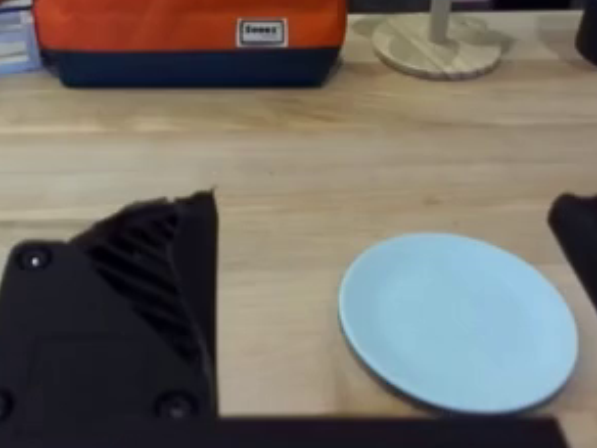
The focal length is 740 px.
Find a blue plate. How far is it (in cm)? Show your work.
Pixel: (456, 320)
Endpoints: (341, 294), (575, 352)
Size in the image = √((575 - 341)² + (352 - 294)²) = 241 px
Actual size ≈ 11.2 cm
Depth = focal length × actual size / size in the image = 740 × 11.2 / 241 = 34.4 cm
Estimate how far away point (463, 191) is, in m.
0.46
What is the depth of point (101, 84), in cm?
56.6
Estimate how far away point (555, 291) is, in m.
0.38
